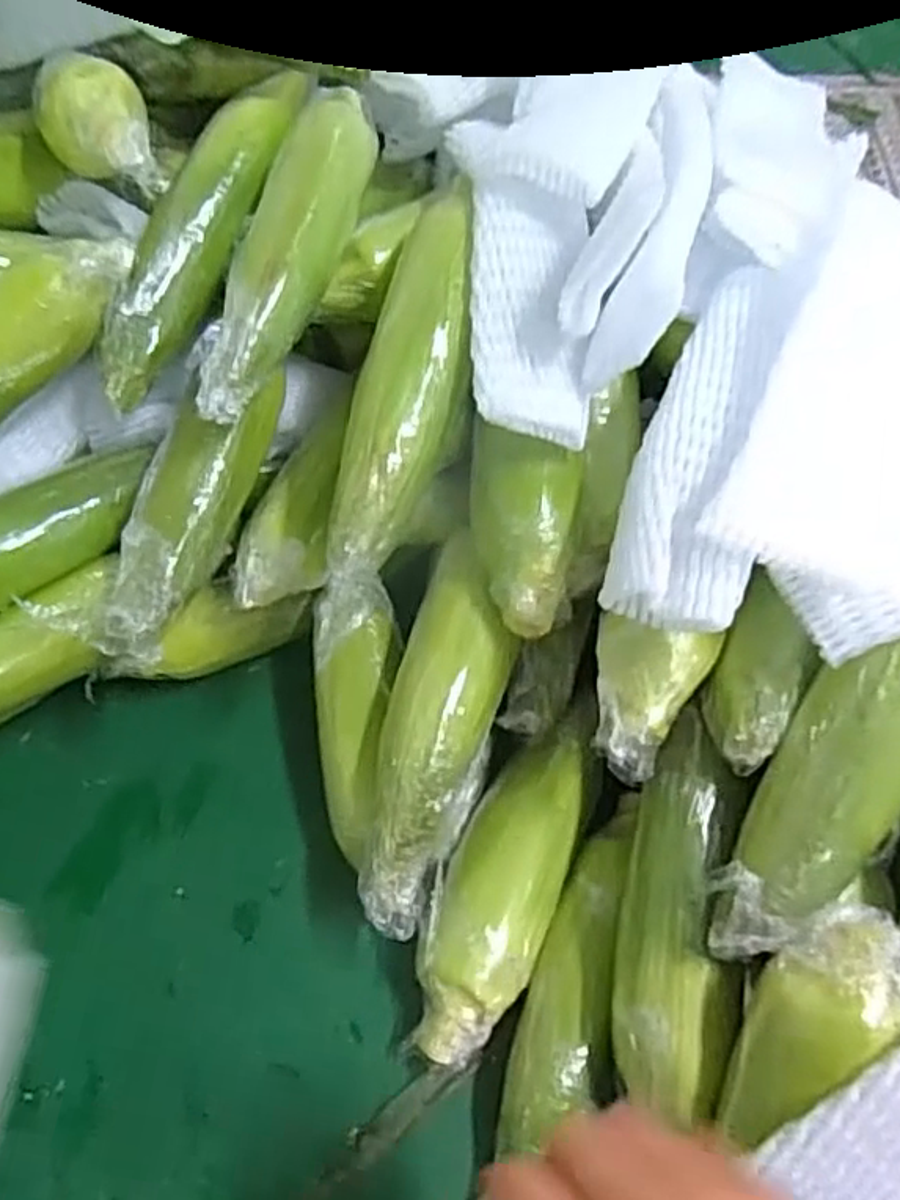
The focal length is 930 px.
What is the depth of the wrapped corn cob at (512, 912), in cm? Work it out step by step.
Opposite edges: (571, 717), (443, 1065)
True size ~ 20.5 cm
Size in pixels = sqrt((571 - 443)**2 + (1065 - 717)**2) = 371 px
Depth = focal length * true size / size in pixels = 930 * 20.5 / 371 = 51.4 cm
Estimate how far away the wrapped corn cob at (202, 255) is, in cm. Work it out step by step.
Opposite edges: (276, 74), (119, 414)
True size ~ 21.3 cm
Size in pixels = sqrt((276 - 119)**2 + (414 - 74)**2) = 374 px
Depth = focal length * true size / size in pixels = 930 * 21.3 / 374 = 53.0 cm
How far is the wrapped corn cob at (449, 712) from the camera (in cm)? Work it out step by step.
Opposite edges: (478, 561), (379, 930)
True size ~ 21.2 cm
Size in pixels = sqrt((478 - 379)**2 + (930 - 561)**2) = 382 px
Depth = focal length * true size / size in pixels = 930 * 21.2 / 382 = 51.6 cm
